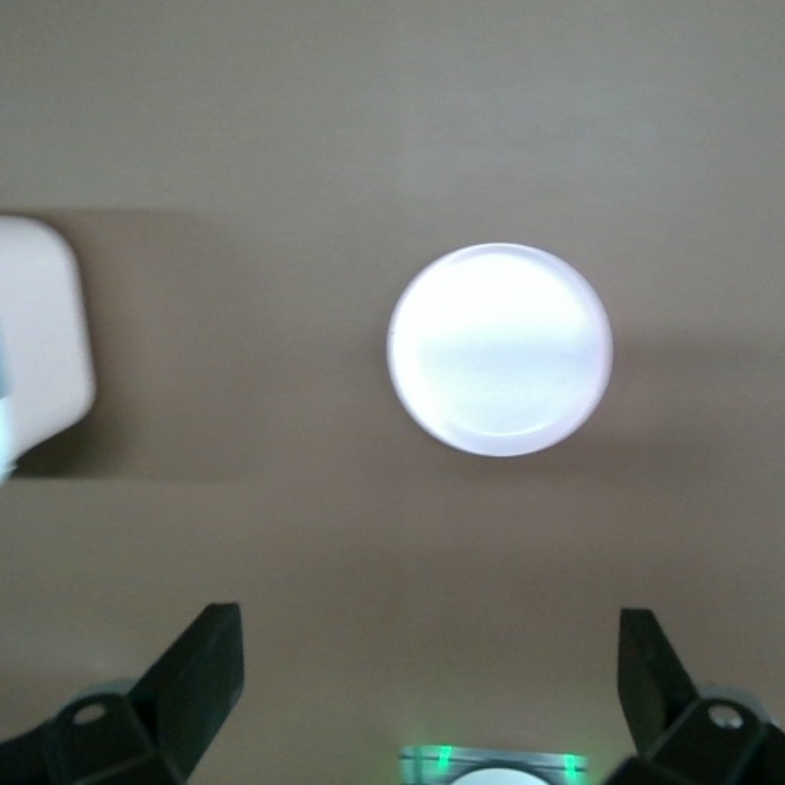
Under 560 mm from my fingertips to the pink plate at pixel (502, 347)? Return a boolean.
true
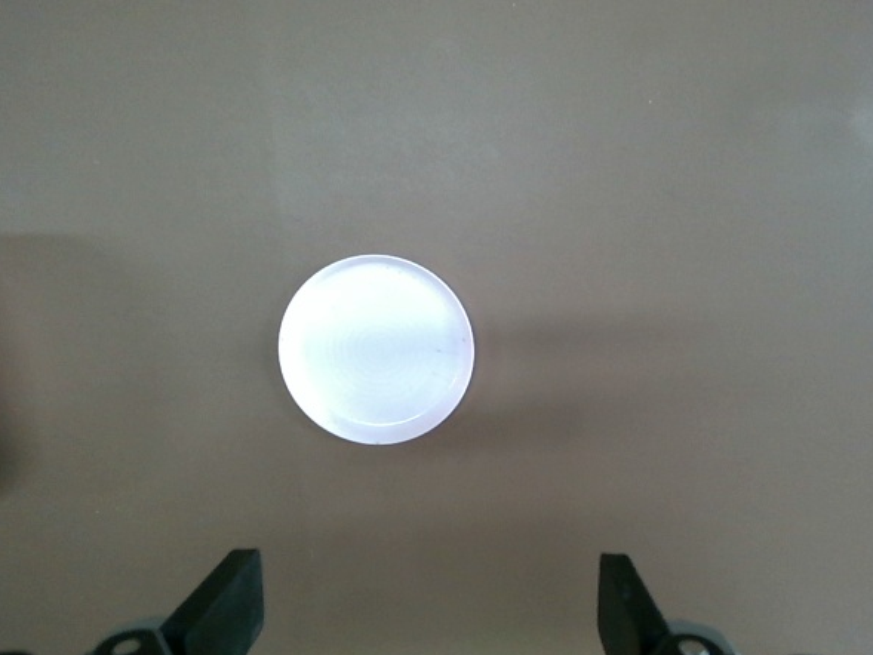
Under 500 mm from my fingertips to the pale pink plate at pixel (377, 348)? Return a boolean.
true
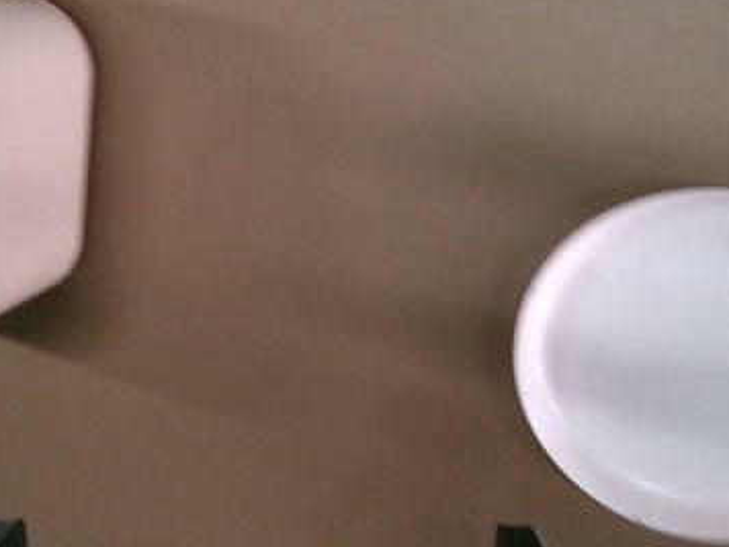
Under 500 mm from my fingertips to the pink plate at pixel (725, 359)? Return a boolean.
true
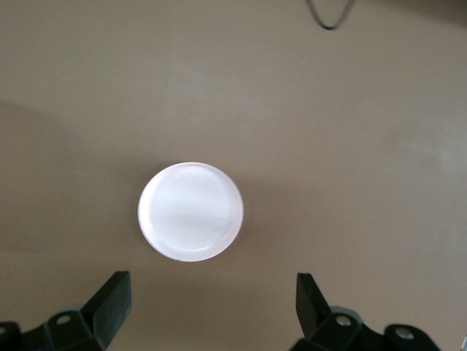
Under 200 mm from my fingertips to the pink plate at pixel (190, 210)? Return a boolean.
false
